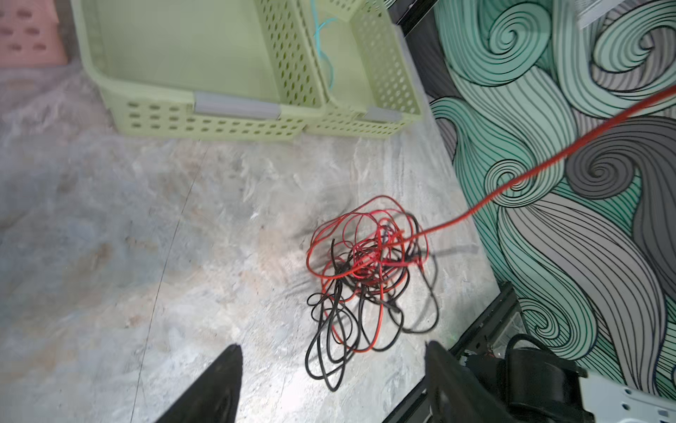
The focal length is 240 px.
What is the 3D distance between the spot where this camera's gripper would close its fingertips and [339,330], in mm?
234

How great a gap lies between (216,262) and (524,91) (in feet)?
2.28

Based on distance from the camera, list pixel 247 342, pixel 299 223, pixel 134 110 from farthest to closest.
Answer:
1. pixel 299 223
2. pixel 247 342
3. pixel 134 110

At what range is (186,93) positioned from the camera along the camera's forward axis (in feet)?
0.65

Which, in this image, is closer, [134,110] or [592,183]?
[134,110]

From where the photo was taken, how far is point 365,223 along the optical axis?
0.39 meters

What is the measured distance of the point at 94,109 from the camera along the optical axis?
0.23m

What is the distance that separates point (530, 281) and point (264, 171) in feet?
2.23

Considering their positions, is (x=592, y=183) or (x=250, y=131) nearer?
(x=250, y=131)

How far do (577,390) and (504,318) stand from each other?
27.4cm

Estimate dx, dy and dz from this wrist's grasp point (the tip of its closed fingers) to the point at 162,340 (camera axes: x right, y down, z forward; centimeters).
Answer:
(-15.1, 5.1, 11.8)

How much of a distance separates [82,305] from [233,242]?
0.408 feet

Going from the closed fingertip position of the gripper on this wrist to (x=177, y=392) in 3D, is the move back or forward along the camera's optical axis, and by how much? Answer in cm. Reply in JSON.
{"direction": "forward", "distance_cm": 11.4}

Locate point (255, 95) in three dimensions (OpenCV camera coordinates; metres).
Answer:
(-0.108, -0.159, 0.331)

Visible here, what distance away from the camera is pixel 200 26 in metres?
0.31

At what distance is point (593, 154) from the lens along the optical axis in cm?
47.3

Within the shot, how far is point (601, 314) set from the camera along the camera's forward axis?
1.655 ft

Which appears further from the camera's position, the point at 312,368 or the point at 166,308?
the point at 312,368

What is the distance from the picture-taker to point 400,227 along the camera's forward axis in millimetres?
433

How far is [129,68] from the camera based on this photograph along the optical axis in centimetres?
25.1

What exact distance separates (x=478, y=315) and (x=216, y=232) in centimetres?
52.6

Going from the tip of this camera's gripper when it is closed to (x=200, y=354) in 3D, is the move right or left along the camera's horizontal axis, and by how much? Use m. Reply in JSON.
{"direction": "left", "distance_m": 0.125}

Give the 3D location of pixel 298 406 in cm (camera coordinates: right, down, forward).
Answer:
(-3.7, 19.3, 25.9)

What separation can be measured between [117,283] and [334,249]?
0.23m

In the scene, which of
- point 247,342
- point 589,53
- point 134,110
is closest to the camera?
point 134,110

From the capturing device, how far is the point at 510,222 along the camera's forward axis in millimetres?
600

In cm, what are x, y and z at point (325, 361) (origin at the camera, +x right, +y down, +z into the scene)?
(-0.9, 16.4, 28.9)
